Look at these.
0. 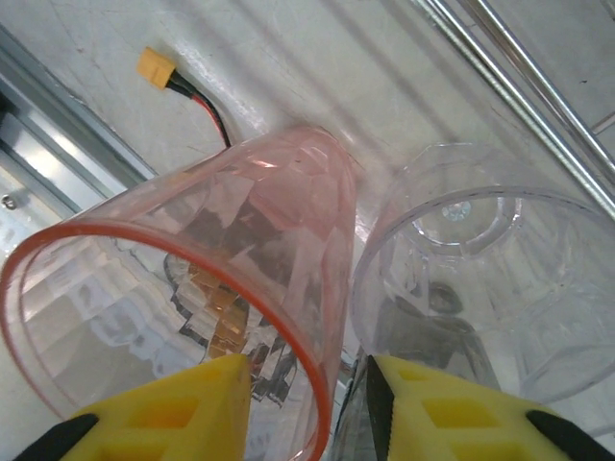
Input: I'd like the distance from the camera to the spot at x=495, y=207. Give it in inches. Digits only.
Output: 7.4
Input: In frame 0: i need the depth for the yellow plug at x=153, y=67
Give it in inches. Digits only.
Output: 7.4
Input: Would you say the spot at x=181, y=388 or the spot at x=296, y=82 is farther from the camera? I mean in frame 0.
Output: spot at x=296, y=82
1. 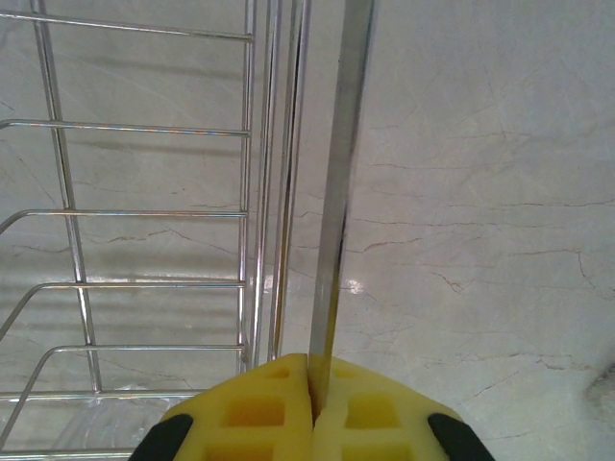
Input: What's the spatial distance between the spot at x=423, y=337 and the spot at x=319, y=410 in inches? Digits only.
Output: 6.1
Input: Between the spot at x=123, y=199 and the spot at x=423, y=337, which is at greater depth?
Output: spot at x=423, y=337
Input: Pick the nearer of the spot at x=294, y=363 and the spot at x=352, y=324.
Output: spot at x=294, y=363
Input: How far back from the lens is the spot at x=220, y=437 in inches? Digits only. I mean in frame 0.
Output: 2.6
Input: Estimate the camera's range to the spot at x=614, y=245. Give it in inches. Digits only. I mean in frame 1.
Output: 7.6
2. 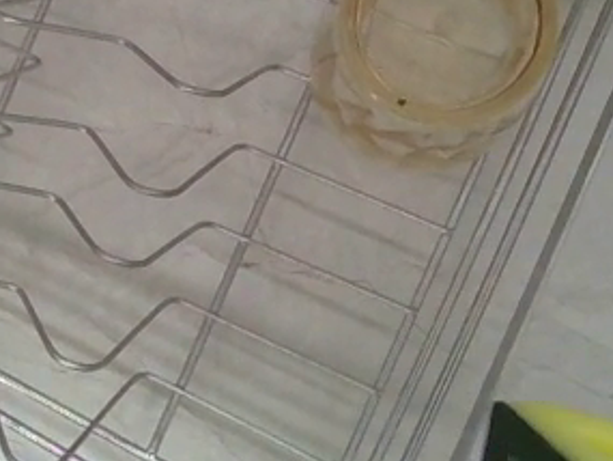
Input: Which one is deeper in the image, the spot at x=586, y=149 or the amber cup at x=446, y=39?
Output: spot at x=586, y=149
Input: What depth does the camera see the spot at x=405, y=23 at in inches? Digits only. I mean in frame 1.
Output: 5.7
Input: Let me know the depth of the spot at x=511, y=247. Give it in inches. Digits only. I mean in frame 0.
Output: 7.7
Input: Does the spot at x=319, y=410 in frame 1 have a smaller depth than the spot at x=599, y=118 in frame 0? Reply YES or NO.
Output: YES.
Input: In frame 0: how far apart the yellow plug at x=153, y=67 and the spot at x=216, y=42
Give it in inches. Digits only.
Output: 1.4
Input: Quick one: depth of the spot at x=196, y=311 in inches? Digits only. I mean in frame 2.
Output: 13.1
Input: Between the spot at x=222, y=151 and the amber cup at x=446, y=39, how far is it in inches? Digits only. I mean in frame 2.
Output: 5.1
